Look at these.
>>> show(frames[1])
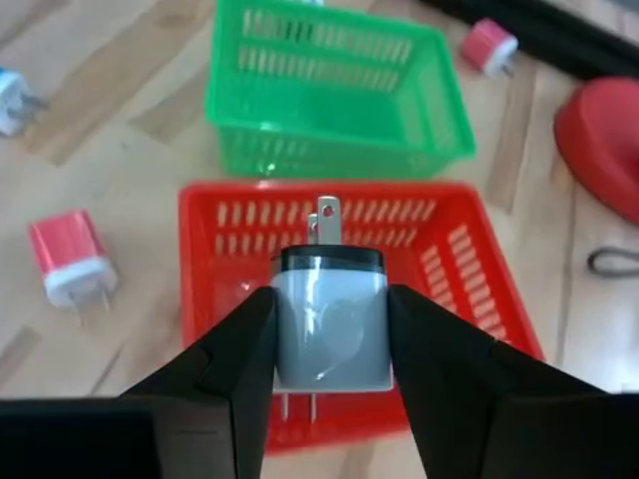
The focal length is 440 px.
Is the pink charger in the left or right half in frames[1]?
right
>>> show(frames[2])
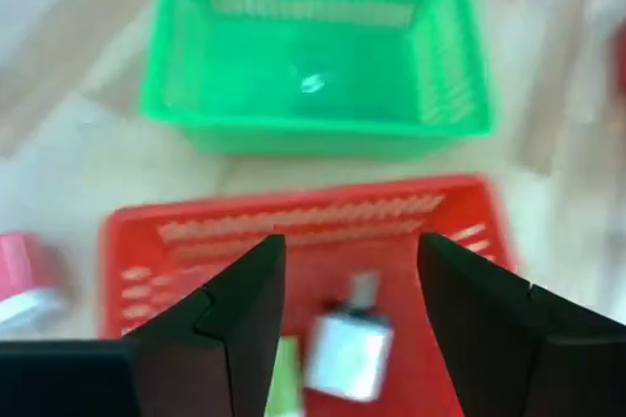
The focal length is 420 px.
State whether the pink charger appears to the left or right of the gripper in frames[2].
left
